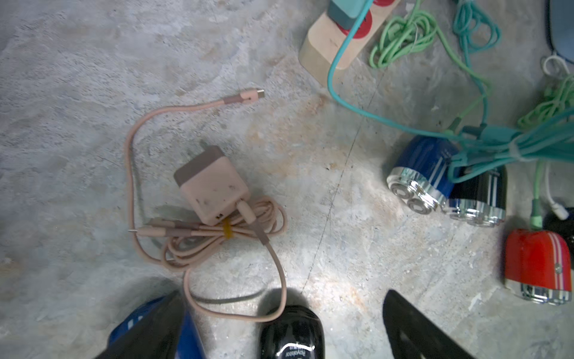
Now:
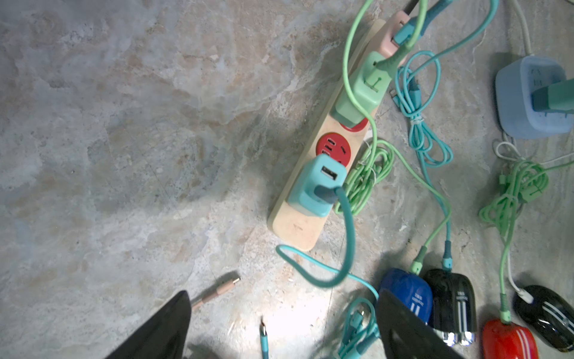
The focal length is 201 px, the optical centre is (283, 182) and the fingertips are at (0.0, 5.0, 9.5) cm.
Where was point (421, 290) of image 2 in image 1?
[449, 146]
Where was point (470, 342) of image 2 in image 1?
[497, 220]
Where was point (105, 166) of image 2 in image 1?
out of view
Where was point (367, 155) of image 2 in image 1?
[409, 14]
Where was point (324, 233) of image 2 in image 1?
[354, 85]
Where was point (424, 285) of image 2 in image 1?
[454, 145]
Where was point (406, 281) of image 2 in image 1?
[434, 142]
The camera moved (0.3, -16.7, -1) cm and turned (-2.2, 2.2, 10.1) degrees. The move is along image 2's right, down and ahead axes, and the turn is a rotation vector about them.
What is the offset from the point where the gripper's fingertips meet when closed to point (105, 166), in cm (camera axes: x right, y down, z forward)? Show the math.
In image 1: out of view, so can't triangulate
Depth ≈ 18.4 cm
Right of the camera = (x - centre x) * depth / focal length = (105 - 283) * 18.4 / 201 = -16.3 cm
Down from the camera = (y - centre y) * depth / focal length = (166 - 182) * 18.4 / 201 = -1.5 cm
From the fingertips = (right, down, depth) - fingertips = (-16.3, -1.5, 18.4) - (0.0, 5.0, 9.5) = (-16.3, -6.5, 8.9) cm
Between the fingers? no
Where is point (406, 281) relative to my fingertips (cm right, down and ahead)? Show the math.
In image 1: (434, 142)
Lens distortion: small
With the camera's turn undone = (434, 142) rotated by (2.2, -2.2, -10.1) degrees = (414, 110)
Parallax in y = 110 - 281 = -171 px
Pixels from centre = 110 - 182 = -72 px
Depth = (focal length * move down - pixels from centre * move ahead) / parallax = (201 * (-16.7) - (-72) * (-1)) / (-171) = (-3356.7 - 72) / (-171) = -3428.7 / (-171) = 20.1 cm
Right of the camera ≈ 12.4 cm
Down from the camera ≈ 9.3 cm
From the fingertips = (right, down, depth) - fingertips = (12.4, 9.3, 20.1) - (0.0, 5.0, 9.5) = (12.4, 4.3, 10.6) cm
Between the fingers? no
